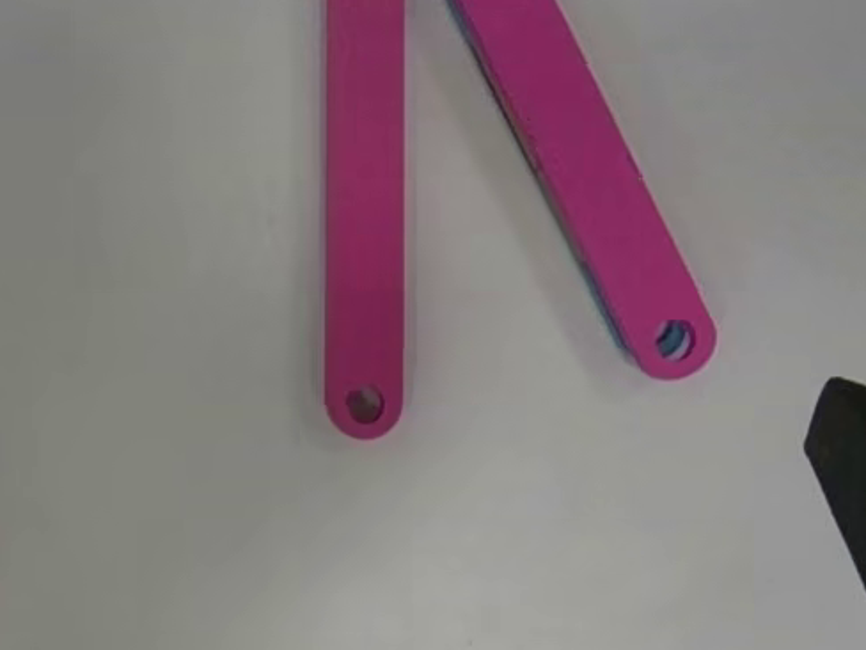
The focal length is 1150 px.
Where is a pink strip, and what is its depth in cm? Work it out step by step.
Position in the image: (508, 11)
Edge pixels: (518, 137), (603, 96)
Size in pixels = sqrt((603 - 518)**2 + (137 - 96)**2) = 94 px
Real size ~ 2.2 cm
Depth = focal length * real size / size in pixels = 1150 * 2.2 / 94 = 26.9 cm
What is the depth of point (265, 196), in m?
0.270
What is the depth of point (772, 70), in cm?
27.1
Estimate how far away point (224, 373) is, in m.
0.272
